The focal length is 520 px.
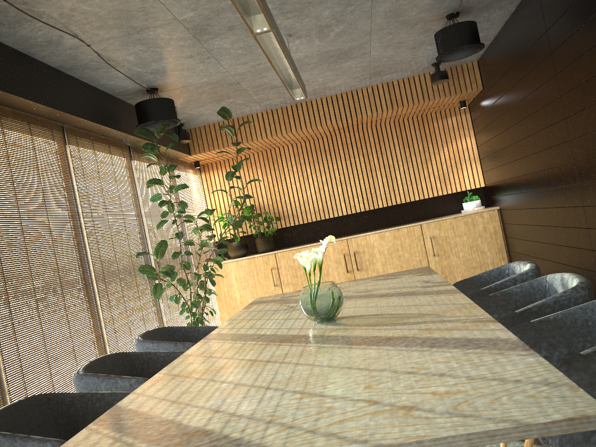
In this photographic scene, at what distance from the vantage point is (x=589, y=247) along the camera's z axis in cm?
512

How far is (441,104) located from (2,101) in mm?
6311

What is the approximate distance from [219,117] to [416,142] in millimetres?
3426

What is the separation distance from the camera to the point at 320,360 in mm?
2428

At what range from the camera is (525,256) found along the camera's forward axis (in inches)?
288

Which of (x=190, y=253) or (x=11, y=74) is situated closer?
(x=11, y=74)

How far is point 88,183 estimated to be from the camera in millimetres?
5502

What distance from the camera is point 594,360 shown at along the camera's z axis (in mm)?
2022

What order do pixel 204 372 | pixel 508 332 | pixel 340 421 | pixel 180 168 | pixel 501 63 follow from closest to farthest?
pixel 340 421 → pixel 508 332 → pixel 204 372 → pixel 501 63 → pixel 180 168

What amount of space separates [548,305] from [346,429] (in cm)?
185

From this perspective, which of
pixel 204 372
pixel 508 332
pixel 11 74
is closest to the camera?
pixel 508 332

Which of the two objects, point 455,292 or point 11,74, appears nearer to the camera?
point 455,292

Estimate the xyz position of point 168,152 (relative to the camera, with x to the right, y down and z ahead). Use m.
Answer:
(-1.94, -1.06, 7.73)

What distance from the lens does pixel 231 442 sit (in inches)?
65.2

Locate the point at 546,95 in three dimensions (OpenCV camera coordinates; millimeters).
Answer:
(2604, -1340, 5415)

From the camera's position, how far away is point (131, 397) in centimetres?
246

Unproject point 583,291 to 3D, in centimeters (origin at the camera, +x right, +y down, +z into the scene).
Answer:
(161, 38, 291)

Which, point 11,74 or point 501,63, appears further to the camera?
point 501,63

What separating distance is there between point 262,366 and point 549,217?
4.78 metres

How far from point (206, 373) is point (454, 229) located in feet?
21.2

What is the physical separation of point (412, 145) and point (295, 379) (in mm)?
7561

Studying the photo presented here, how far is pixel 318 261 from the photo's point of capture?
3363 millimetres

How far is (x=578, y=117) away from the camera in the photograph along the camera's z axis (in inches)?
187
